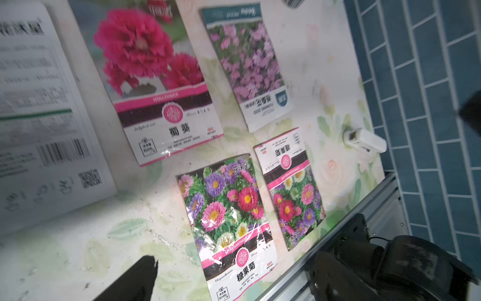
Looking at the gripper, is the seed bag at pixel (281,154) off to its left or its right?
Right
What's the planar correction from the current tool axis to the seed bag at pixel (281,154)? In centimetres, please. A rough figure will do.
8 centimetres to the right, 3 centimetres down
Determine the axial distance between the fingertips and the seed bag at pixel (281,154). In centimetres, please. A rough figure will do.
About 20 centimetres
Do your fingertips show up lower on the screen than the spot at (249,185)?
Yes
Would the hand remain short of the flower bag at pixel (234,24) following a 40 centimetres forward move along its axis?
No
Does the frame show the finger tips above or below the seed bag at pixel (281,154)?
Below
